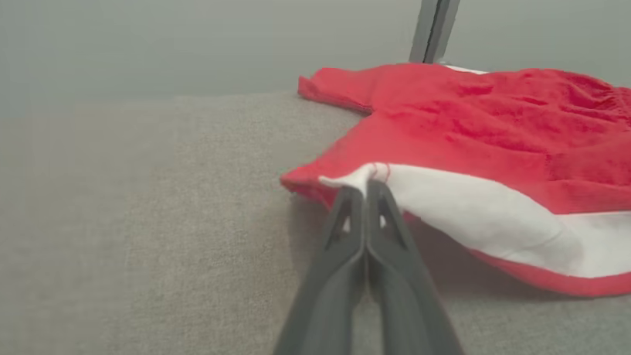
the spot at (620, 155) depth value (inches) = 8.7
closer one (the spot at (208, 288), the spot at (96, 164)) = spot at (208, 288)
the spot at (194, 345) depth (from camera) (inches) = 6.9
farther from viewpoint the spot at (129, 69) vs the spot at (557, 299) = spot at (129, 69)
the spot at (381, 87) depth from viewpoint (inches) = 12.2
the spot at (194, 345) distance from the spot at (96, 164) (inches) = 5.8
estimated 3D distance, the spot at (208, 288) to the spot at (129, 69) (inches) = 20.1
